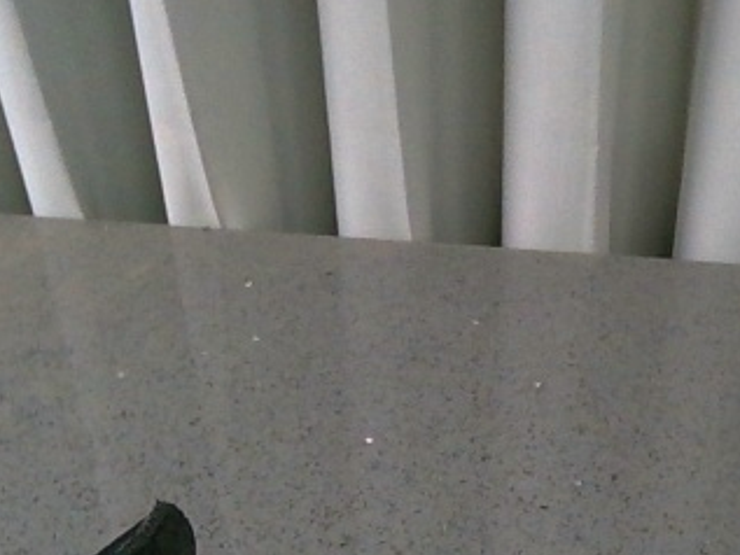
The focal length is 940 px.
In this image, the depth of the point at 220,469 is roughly 19.1 inches.
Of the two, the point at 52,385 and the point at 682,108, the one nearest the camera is the point at 52,385.
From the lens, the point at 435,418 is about 20.2 inches away.
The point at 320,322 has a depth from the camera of 24.5 inches.
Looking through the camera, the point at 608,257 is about 27.5 inches away.
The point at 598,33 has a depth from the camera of 23.7 inches.
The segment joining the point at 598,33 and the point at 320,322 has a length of 10.3 inches.
